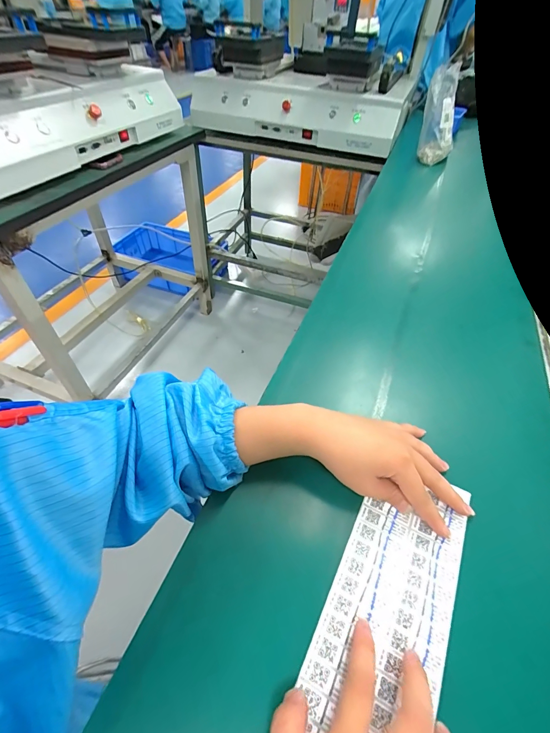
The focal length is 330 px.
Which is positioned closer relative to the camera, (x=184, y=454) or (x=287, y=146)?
(x=184, y=454)

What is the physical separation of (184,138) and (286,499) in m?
1.130

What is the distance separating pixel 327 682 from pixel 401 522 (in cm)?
12.1

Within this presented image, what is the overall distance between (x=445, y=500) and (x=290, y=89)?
1291mm

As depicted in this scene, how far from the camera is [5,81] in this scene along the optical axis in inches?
23.84

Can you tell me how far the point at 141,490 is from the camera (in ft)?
0.878

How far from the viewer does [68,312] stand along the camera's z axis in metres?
1.619

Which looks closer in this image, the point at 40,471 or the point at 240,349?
the point at 40,471

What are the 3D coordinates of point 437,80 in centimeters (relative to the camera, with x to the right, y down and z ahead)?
(40.7, -71.7, 83.2)

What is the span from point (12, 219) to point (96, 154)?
0.284 meters

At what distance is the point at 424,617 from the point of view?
236mm

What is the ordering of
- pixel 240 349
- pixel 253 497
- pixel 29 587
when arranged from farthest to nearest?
1. pixel 240 349
2. pixel 253 497
3. pixel 29 587

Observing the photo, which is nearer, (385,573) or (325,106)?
(385,573)

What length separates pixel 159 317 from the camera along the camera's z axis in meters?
1.595

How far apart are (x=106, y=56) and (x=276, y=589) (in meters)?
1.059

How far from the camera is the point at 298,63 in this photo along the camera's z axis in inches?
45.61

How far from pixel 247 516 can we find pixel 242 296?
1.531 m

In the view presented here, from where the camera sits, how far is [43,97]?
2.232ft

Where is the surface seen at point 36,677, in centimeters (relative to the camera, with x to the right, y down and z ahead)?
(-13.2, 17.2, 18.3)

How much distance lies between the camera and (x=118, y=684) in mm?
209

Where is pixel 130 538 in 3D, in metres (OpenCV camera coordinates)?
(-0.121, 0.144, 0.278)

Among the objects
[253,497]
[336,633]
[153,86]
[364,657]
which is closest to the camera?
[364,657]

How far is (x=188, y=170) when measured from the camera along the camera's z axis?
115.5cm
